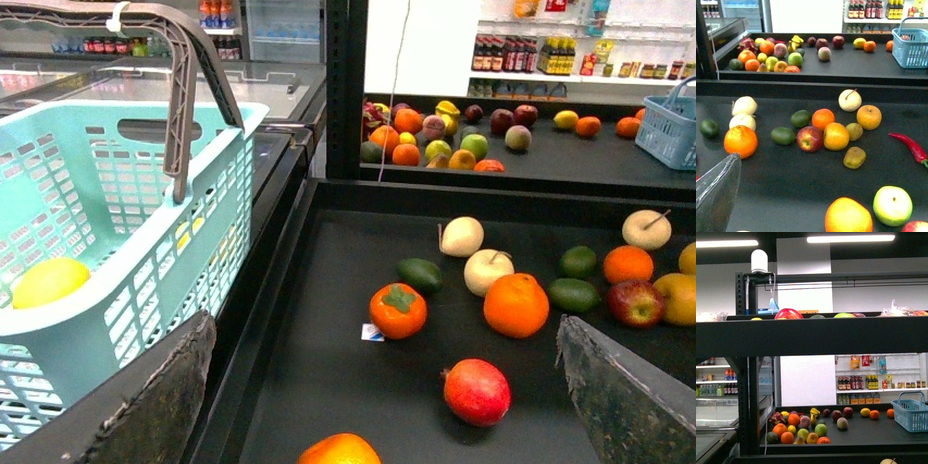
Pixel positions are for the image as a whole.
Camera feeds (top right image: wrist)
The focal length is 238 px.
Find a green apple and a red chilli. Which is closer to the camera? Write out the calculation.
Green apple: pixel (893, 205), depth ≈ 50.3 cm
Red chilli: pixel (910, 147), depth ≈ 73.6 cm
Comparison: 50.3 < 73.6
Answer: green apple
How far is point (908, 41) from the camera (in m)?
1.329
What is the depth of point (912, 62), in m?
1.397
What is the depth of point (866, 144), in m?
0.771
